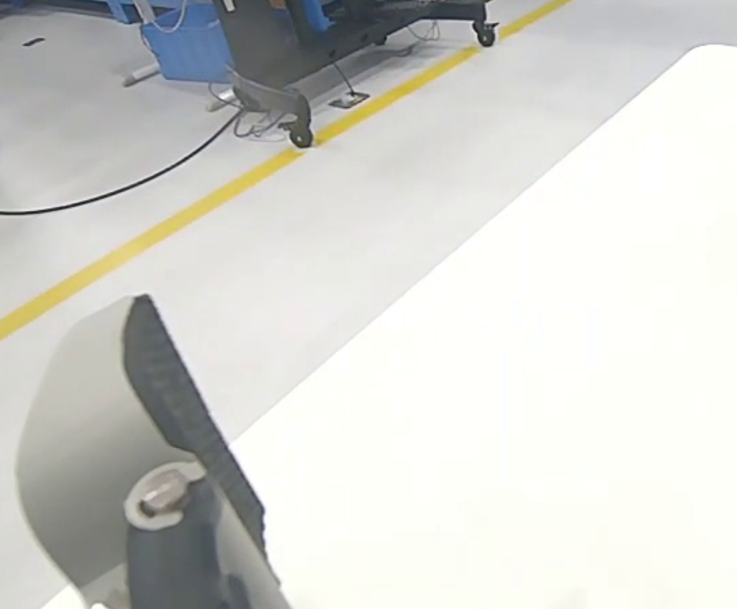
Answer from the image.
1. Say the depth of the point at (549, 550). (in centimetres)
The point at (549, 550) appears at a camera distance of 30.3 centimetres.
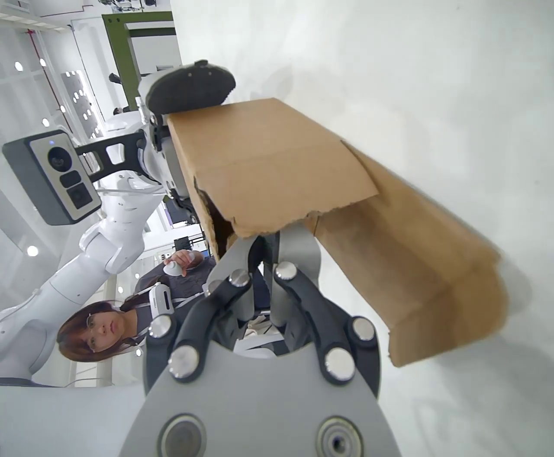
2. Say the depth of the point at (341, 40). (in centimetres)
The point at (341, 40) appears at a camera distance of 8.6 centimetres.
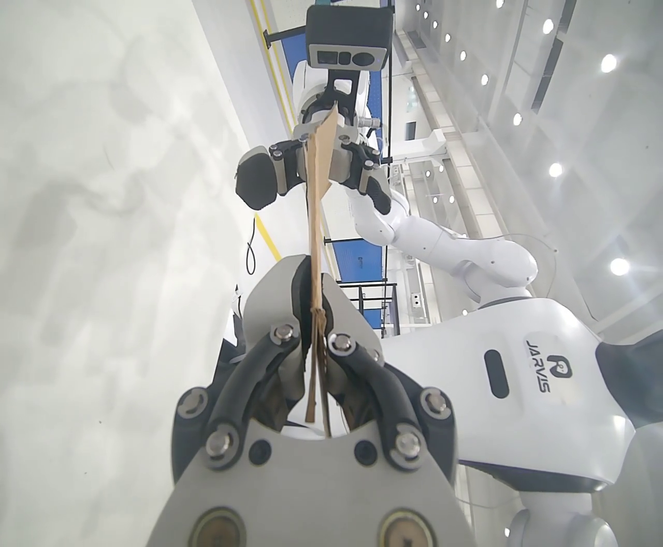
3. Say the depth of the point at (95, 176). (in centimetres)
The point at (95, 176) appears at a camera distance of 23.2 centimetres.
